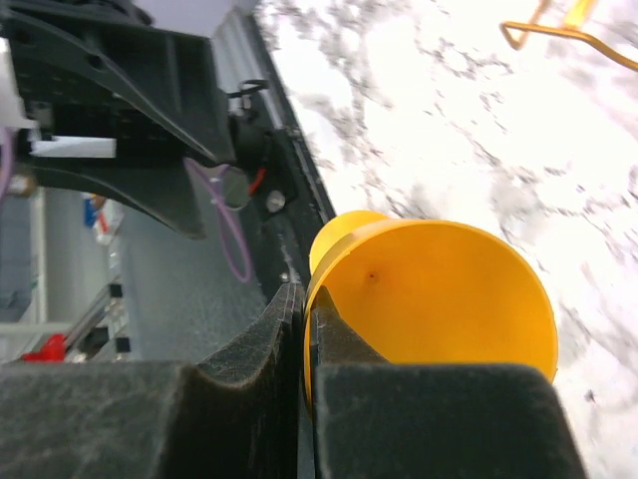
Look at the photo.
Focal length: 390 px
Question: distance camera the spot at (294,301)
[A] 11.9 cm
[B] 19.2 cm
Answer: A

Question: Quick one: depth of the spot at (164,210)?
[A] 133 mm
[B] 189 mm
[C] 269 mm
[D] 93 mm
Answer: C

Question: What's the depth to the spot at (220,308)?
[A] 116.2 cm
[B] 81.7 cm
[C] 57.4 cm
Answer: C

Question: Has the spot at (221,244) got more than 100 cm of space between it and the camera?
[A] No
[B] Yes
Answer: A

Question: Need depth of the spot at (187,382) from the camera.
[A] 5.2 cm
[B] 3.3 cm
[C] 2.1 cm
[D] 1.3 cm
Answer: B

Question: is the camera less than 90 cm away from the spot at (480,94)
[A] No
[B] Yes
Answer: B

